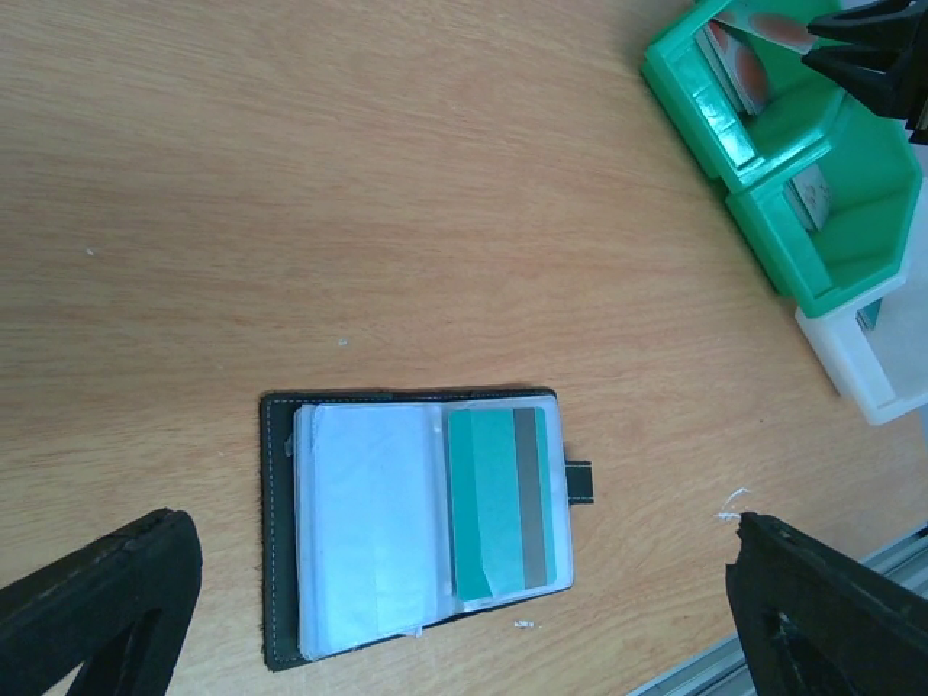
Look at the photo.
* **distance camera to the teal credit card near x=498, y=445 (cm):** 27.1
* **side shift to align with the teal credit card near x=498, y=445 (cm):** right 1.5
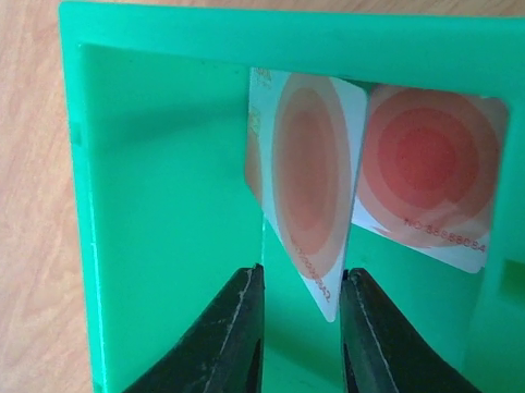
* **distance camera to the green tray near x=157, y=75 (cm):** 12.7
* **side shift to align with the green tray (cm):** left 4.3
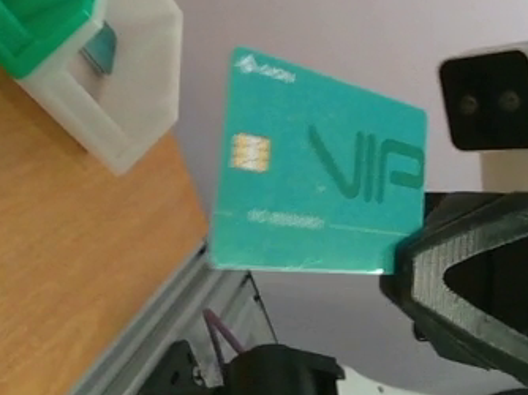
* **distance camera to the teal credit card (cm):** 16.5
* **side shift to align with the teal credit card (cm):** right 1.6
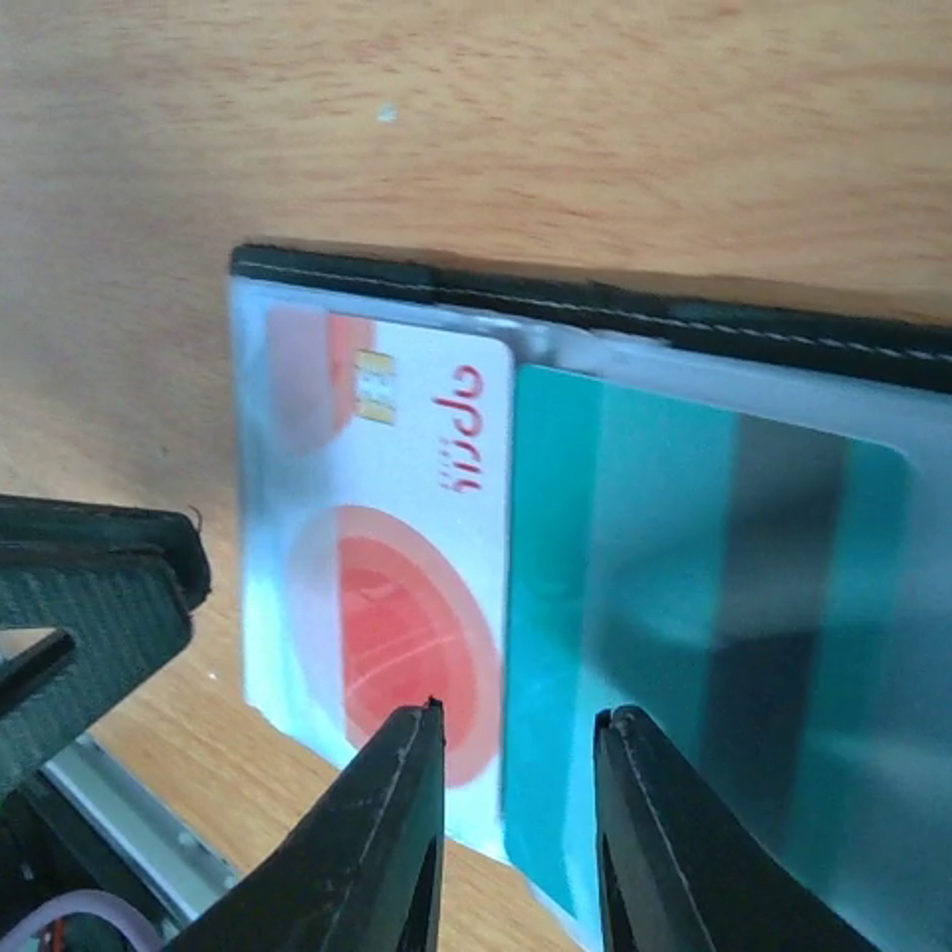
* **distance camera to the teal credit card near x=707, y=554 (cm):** 8.9
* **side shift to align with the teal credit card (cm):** right 2.1
